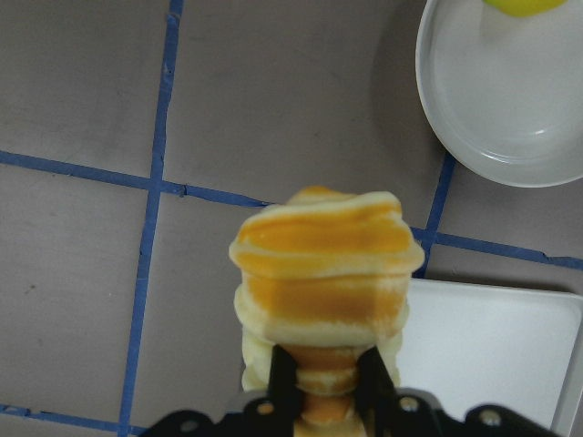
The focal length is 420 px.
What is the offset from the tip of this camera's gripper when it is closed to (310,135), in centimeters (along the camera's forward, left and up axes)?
(18.7, -0.2, 12.6)

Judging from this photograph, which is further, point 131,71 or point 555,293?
point 555,293

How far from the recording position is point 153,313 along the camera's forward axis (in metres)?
0.379

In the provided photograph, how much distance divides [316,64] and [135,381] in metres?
0.326

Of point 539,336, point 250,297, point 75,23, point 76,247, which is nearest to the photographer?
point 250,297

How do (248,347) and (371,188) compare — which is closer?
(248,347)

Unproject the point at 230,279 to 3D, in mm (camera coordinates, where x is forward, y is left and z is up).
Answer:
(374, 56, -54)

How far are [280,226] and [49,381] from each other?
362 millimetres

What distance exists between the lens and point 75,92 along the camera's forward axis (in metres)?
0.335

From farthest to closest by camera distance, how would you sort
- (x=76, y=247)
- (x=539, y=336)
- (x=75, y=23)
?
(x=539, y=336)
(x=76, y=247)
(x=75, y=23)

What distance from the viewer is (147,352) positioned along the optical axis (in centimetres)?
38.8

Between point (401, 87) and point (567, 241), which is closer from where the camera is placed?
point (401, 87)

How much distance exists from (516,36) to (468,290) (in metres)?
0.214

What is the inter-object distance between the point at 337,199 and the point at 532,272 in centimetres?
30.8

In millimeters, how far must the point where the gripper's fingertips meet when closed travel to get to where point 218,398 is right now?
278

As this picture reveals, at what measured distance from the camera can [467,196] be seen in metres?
0.363

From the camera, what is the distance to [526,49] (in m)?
0.332

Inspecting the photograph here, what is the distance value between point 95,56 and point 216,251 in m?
0.182

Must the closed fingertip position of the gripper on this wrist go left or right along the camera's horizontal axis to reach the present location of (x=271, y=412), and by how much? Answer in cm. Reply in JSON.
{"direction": "left", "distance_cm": 1.7}

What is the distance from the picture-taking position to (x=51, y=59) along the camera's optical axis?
329mm

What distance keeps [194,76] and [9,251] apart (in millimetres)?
220

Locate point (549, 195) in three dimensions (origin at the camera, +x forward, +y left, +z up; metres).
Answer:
(0.364, -0.221, 0.020)

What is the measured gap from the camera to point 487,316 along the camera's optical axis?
0.386 meters

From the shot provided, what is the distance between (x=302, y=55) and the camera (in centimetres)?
33.4

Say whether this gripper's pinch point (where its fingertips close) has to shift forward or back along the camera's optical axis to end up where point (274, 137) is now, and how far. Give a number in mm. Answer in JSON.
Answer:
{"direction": "forward", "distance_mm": 187}

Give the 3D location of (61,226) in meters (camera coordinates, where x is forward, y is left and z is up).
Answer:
(0.359, 0.197, -0.007)

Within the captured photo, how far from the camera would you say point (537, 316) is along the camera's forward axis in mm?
387
